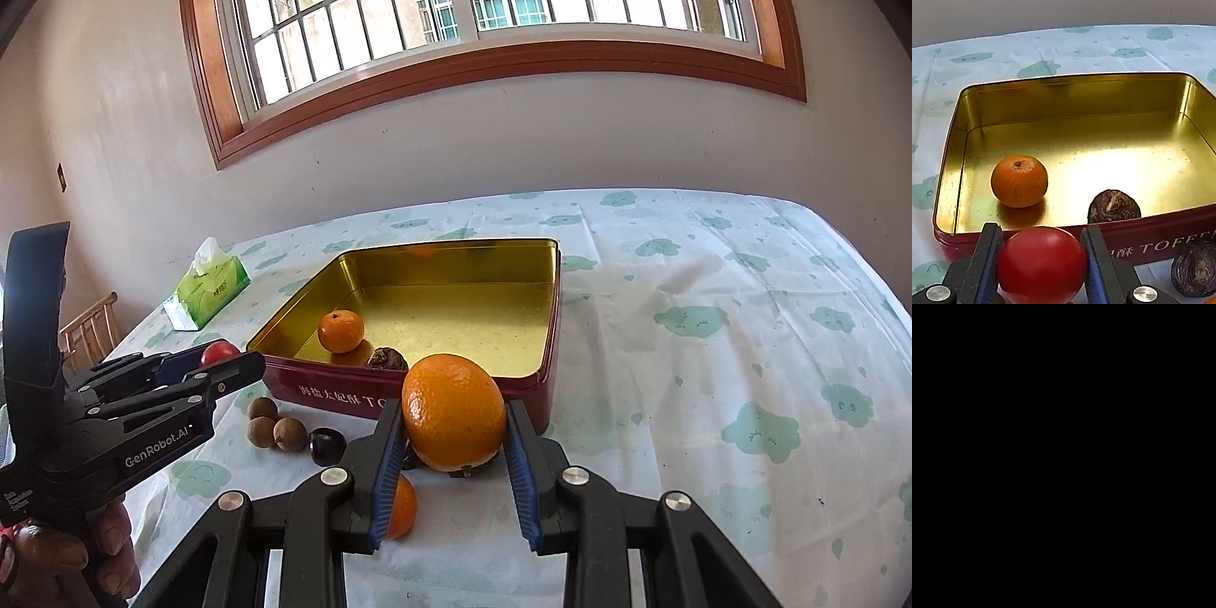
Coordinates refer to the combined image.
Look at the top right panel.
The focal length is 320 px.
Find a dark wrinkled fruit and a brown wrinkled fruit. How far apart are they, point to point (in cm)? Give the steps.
Dark wrinkled fruit: pixel (1200, 268), depth ≈ 16.7 cm
Brown wrinkled fruit: pixel (1114, 206), depth ≈ 20.6 cm
Offset in the image plane ≈ 6.0 cm
Depth offset = 20.6 - 16.7 = 3.9 cm
Total distance = √(offset in the image plane² + depth offset²) = √(6.0² + 3.9²) = 7.2 cm
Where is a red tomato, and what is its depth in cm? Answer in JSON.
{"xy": [1041, 268], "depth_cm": 9.7}
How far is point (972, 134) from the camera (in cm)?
31.9
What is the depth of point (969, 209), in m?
0.244
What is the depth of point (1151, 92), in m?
0.321
